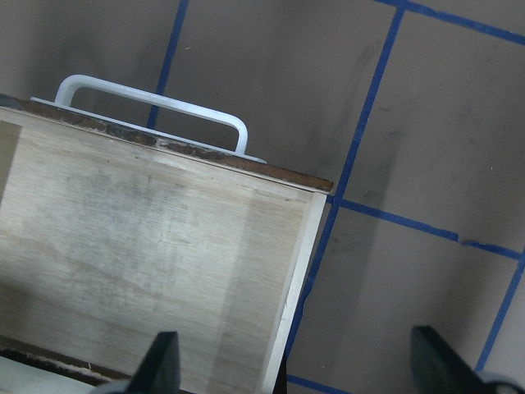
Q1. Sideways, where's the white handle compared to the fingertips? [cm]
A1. About 17.6 centimetres left, I think.

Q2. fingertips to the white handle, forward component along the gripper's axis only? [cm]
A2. 17.9 centimetres forward.

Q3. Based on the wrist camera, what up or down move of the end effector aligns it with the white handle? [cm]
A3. Estimate: 14.1 centimetres up.

